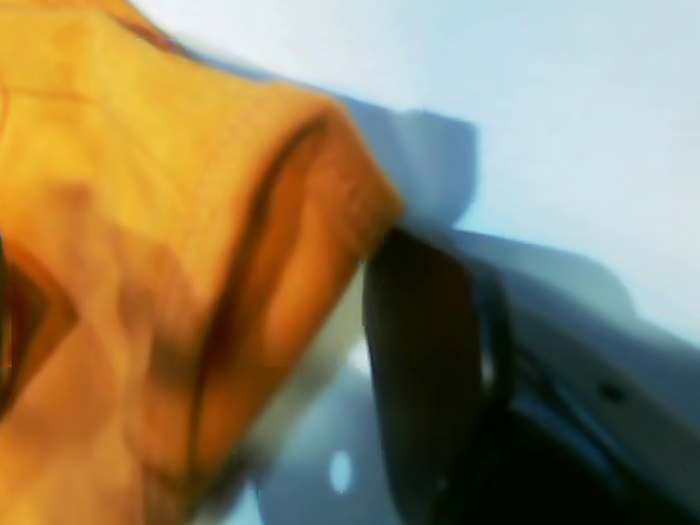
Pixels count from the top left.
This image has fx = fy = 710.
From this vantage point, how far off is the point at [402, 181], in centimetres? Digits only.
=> 11.6
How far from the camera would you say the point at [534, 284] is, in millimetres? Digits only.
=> 110
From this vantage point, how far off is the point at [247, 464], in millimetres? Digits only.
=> 135
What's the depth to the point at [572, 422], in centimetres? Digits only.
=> 7.1
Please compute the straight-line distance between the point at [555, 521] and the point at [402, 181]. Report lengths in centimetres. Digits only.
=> 5.9
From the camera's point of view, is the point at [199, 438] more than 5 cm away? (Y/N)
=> Y.
